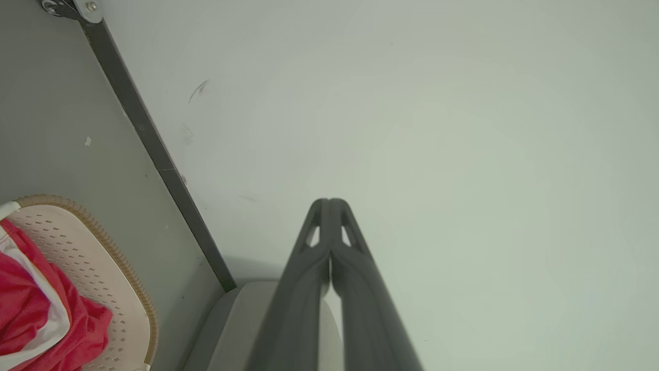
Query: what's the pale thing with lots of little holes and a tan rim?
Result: it's a plastic basket.
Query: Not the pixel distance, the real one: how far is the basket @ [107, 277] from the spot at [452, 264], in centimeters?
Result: roughly 68.9 cm
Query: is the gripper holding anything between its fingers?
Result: no, the fingers are closed with nothing between them.
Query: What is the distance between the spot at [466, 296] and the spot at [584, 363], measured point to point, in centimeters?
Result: Close to 51.3 cm.
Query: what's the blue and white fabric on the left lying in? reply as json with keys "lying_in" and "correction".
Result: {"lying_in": "a basket", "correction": "the fabric is red and white, not blue and white"}
